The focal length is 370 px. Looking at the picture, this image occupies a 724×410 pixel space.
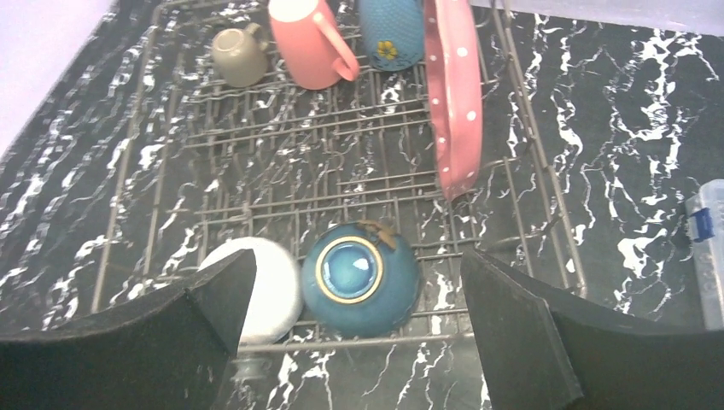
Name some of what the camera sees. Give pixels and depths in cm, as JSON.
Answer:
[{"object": "teal bowl", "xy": [360, 278], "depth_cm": 32.2}]

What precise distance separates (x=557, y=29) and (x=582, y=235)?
0.276m

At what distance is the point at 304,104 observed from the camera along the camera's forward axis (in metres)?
0.502

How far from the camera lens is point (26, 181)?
55.0 centimetres

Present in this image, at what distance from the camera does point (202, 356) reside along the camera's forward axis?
10.0 cm

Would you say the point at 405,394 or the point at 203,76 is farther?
the point at 203,76

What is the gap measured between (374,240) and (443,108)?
189mm

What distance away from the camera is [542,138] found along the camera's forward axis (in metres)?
0.422

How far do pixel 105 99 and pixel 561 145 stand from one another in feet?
2.166

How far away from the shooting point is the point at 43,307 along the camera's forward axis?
46.7cm

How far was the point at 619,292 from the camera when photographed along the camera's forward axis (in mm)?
352

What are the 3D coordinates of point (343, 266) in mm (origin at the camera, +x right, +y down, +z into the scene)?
(-17, 51, 327)

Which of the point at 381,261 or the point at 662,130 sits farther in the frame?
the point at 662,130

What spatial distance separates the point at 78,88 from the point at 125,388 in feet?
2.363

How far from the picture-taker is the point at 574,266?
36.9 centimetres

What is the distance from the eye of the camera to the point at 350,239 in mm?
337

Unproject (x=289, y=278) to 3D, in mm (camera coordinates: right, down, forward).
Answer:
(-74, 69, 372)

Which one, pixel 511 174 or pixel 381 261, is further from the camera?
pixel 511 174
